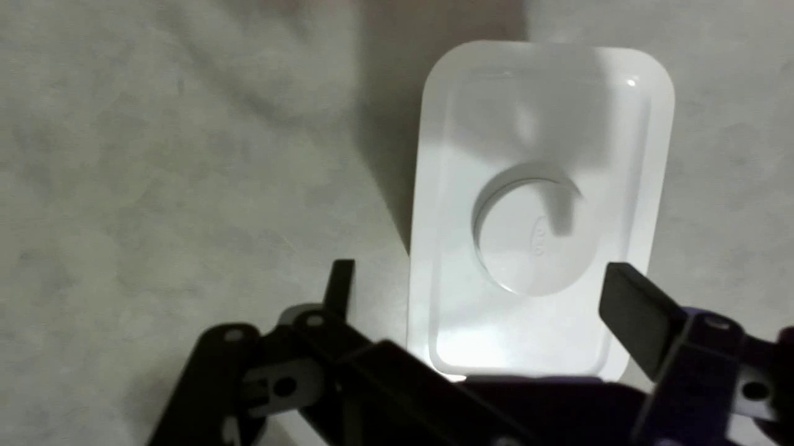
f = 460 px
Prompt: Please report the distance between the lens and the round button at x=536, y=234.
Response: 7.8 inches

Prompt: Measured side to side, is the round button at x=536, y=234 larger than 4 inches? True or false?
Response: false

